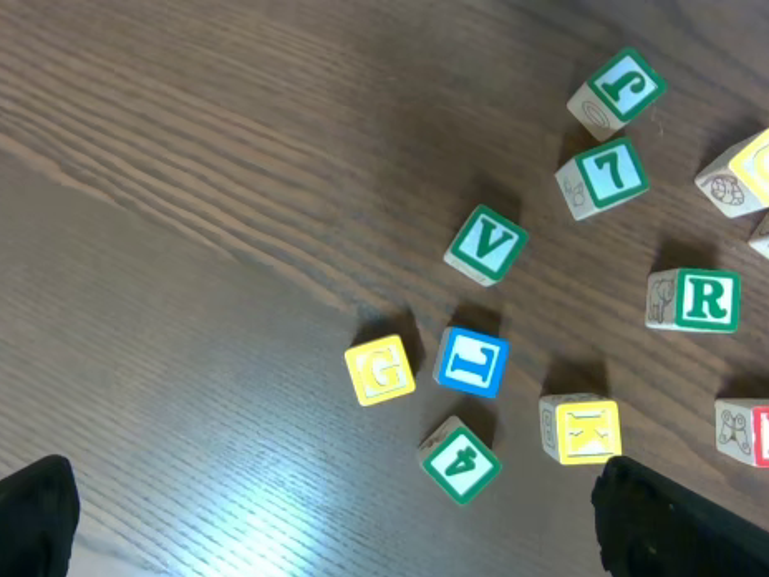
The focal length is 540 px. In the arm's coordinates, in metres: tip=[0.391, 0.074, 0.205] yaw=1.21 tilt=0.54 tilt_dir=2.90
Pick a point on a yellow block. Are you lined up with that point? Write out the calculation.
Yellow block: pixel (377, 358)
Spot straight below the gripper: (352, 392)
Gap right in the image ≈ 0.012 m
Gap up in the image ≈ 0.016 m
Image right, in the arm's axes = (cos(yaw), sin(yaw)) = (cos(1.21), sin(1.21)) = (0.353, 0.936)
Image up, in the arm's axes = (-sin(yaw), cos(yaw)) = (-0.936, 0.353)
Move = gap right × image right + gap up × image up = 0.012 × (0.353, 0.936) + 0.016 × (-0.936, 0.353) = (-0.011, 0.017) m
Goal = tip + move = (0.391, 0.074) + (-0.011, 0.017) = (0.380, 0.091) m
Length of the move = √((-0.011)² + 0.017²) = 0.02025 m
Lined up (within 0.02 m)? 0.02025 ≥ 0.02, so no
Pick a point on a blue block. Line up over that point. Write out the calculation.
Blue block: pixel (471, 358)
Spot straight below the gripper: (352, 392)
Gap right in the image ≈ 0.060 m
Gap up in the image ≈ 0.017 m
Image right, in the arm's axes = (cos(yaw), sin(yaw)) = (cos(1.21), sin(1.21)) = (0.353, 0.936)
Image up, in the arm's axes = (-sin(yaw), cos(yaw)) = (-0.936, 0.353)
Move = gap right × image right + gap up × image up = 0.060 × (0.353, 0.936) + 0.017 × (-0.936, 0.353) = (0.005, 0.062) m
Goal = tip + move = (0.391, 0.074) + (0.005, 0.062) = (0.396, 0.136) m
Length of the move = √(0.005² + 0.062²) = 0.062 m
Lined up before the move (within 0.02 m)? 0.062 ≥ 0.02, so no
